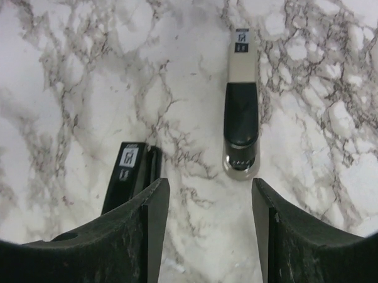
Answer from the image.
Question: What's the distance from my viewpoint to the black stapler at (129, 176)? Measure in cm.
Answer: ~23.0 centimeters

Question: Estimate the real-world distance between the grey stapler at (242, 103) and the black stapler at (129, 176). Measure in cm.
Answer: ~11.2 centimeters

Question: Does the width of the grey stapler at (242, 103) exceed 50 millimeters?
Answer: no

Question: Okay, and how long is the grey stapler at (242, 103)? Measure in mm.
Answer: ~152 millimeters

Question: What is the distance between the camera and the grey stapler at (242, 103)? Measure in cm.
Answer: ~21.8 centimeters

